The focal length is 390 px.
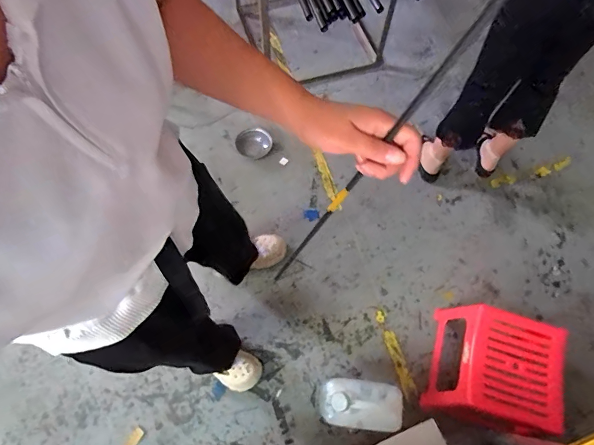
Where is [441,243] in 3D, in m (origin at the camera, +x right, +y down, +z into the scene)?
(0.515, 0.074, 1.383)

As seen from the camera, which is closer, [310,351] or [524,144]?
[310,351]

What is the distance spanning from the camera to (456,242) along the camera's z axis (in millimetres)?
1390

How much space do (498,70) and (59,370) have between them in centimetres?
155.8

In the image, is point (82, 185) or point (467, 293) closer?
point (82, 185)

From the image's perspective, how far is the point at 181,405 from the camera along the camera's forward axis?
45.50 inches

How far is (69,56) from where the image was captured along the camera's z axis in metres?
0.222

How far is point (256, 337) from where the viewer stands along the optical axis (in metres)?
1.232

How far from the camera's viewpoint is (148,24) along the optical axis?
11.73 inches

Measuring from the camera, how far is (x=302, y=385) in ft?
3.870

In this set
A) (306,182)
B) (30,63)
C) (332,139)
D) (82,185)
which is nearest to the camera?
(30,63)

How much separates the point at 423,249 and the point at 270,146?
0.689 meters

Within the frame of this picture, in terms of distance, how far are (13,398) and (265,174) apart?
41.39 inches

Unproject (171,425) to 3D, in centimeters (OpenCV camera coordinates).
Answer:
(-36.7, 59.6, 113.2)

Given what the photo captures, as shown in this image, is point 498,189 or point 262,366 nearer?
point 262,366

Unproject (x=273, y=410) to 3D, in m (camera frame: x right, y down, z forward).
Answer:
(-0.071, 0.561, 1.154)

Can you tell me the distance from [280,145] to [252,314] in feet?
2.150

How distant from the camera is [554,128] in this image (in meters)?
1.571

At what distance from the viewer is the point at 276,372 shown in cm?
119.8

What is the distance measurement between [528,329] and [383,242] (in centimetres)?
50.9

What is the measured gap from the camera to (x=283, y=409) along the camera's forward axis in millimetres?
1152

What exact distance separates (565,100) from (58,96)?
1.869 m

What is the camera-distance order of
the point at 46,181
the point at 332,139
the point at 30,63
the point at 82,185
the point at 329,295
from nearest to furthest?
1. the point at 30,63
2. the point at 46,181
3. the point at 82,185
4. the point at 332,139
5. the point at 329,295
